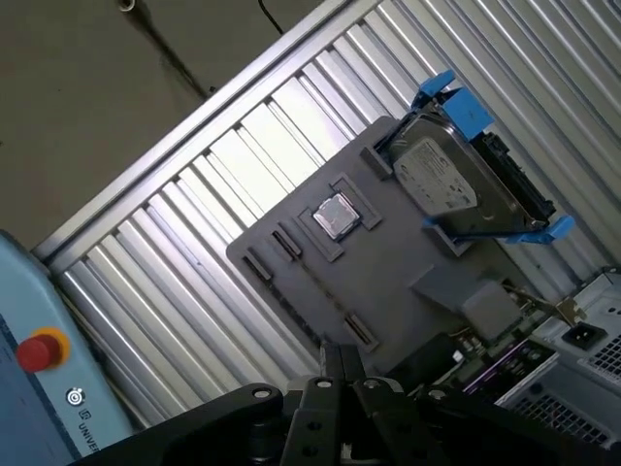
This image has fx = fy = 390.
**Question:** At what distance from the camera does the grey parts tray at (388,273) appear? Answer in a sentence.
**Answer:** Seen from the camera, the grey parts tray at (388,273) lies at a depth of 0.368 meters.

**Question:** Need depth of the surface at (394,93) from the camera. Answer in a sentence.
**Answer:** The image puts the surface at (394,93) at a depth of 0.374 meters.

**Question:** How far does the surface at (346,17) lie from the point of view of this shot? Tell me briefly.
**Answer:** The surface at (346,17) is at a depth of 0.372 meters.

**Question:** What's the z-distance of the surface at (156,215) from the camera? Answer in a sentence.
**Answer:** The surface at (156,215) appears at a camera distance of 0.375 meters.

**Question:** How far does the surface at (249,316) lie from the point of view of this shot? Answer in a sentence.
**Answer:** The surface at (249,316) lies at roughly 0.375 meters from the camera.

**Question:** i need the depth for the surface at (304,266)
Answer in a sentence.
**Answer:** From where the picture was taken, the surface at (304,266) is about 0.366 meters away.

